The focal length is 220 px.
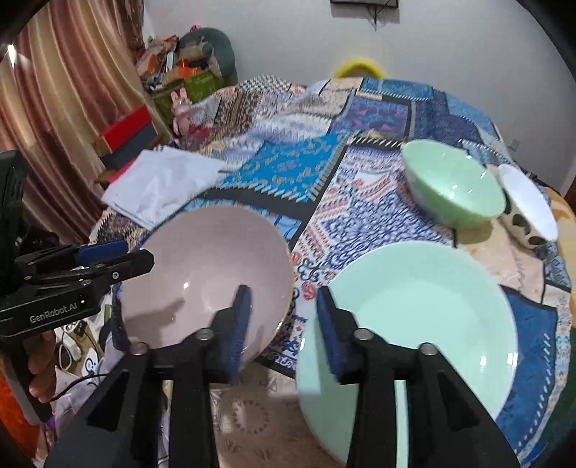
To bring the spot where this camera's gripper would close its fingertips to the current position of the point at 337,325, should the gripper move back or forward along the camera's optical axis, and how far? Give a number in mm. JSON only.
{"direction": "back", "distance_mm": 44}

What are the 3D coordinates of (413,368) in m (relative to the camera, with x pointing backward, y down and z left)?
(-0.061, 0.048, -0.049)

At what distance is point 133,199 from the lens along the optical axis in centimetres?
55.0

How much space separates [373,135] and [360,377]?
15.65 inches

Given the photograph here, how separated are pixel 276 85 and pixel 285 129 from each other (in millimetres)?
440

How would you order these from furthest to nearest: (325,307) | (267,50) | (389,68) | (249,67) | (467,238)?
1. (249,67)
2. (267,50)
3. (389,68)
4. (467,238)
5. (325,307)

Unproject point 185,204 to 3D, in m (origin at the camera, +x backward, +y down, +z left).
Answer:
(-0.325, -0.055, 0.152)

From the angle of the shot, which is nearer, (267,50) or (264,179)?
(264,179)

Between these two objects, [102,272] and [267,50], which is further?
[267,50]

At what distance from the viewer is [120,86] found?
3.117ft

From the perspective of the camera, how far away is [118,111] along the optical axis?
1.038 metres

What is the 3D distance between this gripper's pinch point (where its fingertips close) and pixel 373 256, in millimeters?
84

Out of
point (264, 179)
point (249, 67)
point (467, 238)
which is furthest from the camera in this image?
point (249, 67)

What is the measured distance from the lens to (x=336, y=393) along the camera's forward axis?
0.116m

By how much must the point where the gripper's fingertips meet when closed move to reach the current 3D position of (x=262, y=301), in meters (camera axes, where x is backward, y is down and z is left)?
(-0.045, 0.014, 0.017)

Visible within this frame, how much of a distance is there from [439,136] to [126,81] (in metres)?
1.752

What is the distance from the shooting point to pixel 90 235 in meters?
0.608

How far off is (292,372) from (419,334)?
102mm

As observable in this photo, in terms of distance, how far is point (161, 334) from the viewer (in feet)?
0.544

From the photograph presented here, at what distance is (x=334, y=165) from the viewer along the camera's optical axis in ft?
0.973

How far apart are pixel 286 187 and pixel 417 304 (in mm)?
207

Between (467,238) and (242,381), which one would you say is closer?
(242,381)

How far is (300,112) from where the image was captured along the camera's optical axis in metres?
0.517

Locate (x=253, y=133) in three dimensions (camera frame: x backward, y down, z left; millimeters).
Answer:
(-510, -265, 71)

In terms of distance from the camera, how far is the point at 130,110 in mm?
1100

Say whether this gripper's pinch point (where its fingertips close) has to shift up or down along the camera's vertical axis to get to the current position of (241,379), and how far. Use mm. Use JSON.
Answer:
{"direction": "down", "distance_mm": 74}

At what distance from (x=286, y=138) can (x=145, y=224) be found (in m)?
0.437
